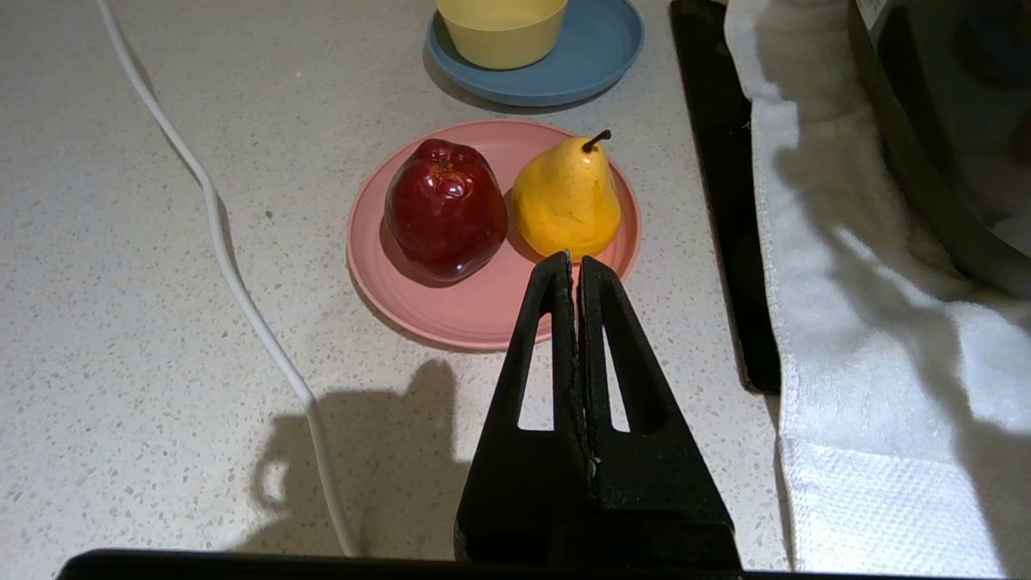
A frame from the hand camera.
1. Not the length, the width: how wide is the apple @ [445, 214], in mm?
Best guess: 70 millimetres.
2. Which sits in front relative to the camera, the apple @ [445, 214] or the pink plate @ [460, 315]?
Should be the apple.
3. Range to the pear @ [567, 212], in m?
Estimated at 0.324 metres.
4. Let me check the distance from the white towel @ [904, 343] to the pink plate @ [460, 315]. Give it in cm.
approx 28.3 centimetres
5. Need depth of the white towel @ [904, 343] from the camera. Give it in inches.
About 12.9 inches from the camera.
